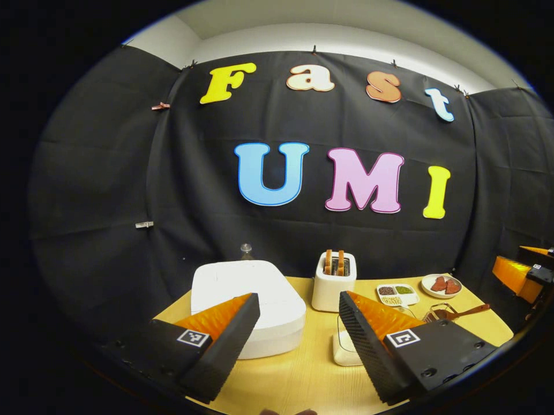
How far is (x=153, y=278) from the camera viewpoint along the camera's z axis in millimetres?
791

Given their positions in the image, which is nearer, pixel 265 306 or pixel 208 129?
pixel 265 306

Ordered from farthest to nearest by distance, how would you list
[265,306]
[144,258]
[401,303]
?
[144,258], [401,303], [265,306]

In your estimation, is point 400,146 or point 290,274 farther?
point 290,274

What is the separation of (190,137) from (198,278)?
778 millimetres

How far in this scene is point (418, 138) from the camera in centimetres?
58.8

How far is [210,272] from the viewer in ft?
1.470

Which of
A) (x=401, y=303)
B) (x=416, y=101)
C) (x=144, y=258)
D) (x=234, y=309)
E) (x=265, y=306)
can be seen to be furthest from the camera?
(x=144, y=258)

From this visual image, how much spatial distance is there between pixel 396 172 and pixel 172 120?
46.80 inches

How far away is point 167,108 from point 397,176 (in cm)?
130.1

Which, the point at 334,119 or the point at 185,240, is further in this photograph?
the point at 185,240

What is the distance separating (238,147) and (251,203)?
0.308m

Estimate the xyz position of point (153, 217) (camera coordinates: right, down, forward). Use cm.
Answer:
(-67.4, 5.3, 84.2)

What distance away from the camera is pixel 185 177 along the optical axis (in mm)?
836

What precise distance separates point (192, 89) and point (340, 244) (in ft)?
4.204

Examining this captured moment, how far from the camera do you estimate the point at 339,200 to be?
29.29 inches

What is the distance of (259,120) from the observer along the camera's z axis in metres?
0.773

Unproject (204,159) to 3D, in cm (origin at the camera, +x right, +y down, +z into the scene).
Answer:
(-36.1, -26.8, 83.5)

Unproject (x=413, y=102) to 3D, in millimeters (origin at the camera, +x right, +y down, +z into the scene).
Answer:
(626, -586, 555)

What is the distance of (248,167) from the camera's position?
0.811 metres

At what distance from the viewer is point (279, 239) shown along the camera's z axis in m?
0.809

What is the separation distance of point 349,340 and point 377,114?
95.0cm

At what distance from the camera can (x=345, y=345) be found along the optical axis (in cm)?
31.1
